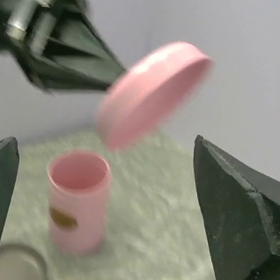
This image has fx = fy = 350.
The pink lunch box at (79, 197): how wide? Around 3.8 inches, I'd say.
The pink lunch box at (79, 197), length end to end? I'd put the pink lunch box at (79, 197) at 7.3 inches.
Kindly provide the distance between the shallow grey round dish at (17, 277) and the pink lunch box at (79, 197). 7.1 inches or so.
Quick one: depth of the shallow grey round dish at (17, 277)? I'd say 22.6 inches.
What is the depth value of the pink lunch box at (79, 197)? The pink lunch box at (79, 197) sits about 21.4 inches away.
